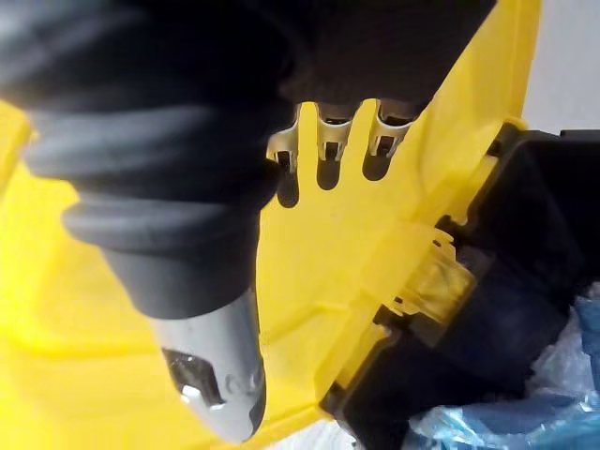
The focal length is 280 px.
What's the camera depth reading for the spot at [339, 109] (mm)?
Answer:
About 103mm.
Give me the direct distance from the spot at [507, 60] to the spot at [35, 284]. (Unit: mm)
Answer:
About 427mm.
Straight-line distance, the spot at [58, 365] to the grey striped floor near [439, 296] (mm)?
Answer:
I can't find the grey striped floor in this picture.
